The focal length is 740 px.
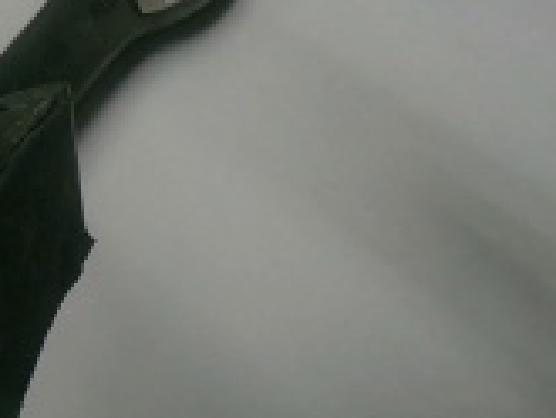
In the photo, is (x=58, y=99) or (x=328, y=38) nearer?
(x=58, y=99)

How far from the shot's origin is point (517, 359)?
0.432 feet

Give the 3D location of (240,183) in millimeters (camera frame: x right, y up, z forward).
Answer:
(-8, 6, 154)

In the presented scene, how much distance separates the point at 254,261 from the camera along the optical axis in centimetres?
14.9

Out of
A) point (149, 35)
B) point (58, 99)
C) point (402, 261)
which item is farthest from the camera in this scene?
point (149, 35)

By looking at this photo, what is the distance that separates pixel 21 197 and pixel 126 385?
0.254 feet

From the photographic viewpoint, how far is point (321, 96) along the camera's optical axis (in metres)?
0.154

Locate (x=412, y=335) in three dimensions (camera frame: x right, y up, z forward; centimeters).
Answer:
(2.5, -2.3, 13.7)

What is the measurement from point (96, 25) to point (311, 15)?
4.9 cm

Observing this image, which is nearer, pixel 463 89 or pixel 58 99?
pixel 58 99

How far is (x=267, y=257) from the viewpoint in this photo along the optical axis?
0.486 ft

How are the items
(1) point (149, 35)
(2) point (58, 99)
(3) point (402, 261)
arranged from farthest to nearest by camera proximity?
(1) point (149, 35)
(3) point (402, 261)
(2) point (58, 99)

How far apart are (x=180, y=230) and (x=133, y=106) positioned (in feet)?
0.106

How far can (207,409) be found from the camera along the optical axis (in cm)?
14.3

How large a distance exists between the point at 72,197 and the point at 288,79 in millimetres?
72

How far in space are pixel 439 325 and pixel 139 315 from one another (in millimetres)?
60

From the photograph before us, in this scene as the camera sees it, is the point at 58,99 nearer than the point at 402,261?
Yes

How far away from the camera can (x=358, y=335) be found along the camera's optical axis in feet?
0.458

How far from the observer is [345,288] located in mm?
143

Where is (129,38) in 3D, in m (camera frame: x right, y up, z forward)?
(-0.033, 0.038, 0.161)

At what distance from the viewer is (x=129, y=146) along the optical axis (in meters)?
0.163

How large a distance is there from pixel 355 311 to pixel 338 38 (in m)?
0.058

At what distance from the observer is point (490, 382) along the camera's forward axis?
0.132m
